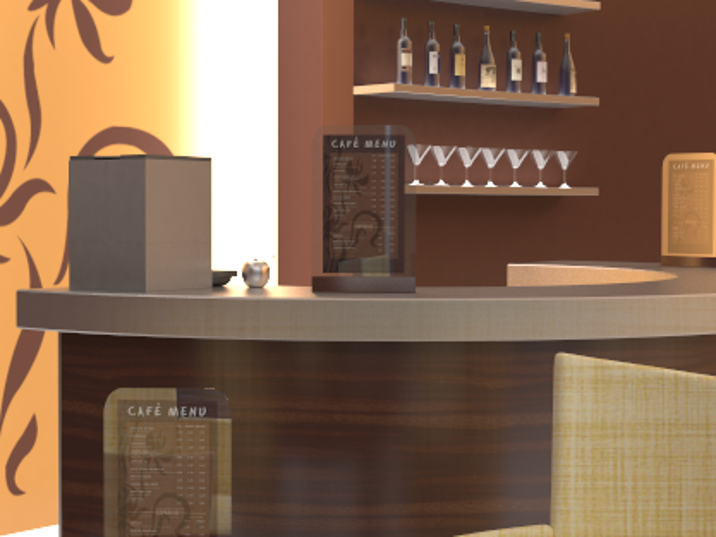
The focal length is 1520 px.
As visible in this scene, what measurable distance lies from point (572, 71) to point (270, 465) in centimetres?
396

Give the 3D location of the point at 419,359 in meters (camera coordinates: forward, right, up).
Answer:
(3.58, 0.15, -0.21)

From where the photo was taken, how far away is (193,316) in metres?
3.60

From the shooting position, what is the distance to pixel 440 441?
3589mm

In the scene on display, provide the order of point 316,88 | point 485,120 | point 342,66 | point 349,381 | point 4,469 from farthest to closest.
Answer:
point 316,88 > point 485,120 > point 342,66 > point 4,469 > point 349,381

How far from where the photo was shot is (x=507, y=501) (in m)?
3.62

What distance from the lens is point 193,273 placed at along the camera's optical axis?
3.91 metres

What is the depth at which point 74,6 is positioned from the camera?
6301mm

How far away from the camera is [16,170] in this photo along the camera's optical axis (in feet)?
20.0

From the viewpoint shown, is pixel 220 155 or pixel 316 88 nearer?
pixel 220 155

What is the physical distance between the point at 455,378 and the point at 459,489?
0.26 metres

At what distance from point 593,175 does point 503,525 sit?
4.03 m

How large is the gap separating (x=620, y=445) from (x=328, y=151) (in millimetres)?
1154

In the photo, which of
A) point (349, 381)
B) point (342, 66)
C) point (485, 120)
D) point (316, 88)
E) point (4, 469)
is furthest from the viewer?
point (316, 88)

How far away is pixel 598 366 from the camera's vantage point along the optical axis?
3042 millimetres

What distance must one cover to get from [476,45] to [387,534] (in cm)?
380

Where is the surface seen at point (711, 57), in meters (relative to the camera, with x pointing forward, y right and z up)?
(7.74, 1.81, 1.08)

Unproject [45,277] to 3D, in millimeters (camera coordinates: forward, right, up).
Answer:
(6223, -1272, -35)

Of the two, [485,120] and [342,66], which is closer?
[342,66]

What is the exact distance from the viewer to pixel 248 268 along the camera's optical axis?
3988mm

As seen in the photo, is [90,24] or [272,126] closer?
[90,24]

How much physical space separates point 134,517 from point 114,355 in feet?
4.28

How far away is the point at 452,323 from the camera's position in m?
3.53
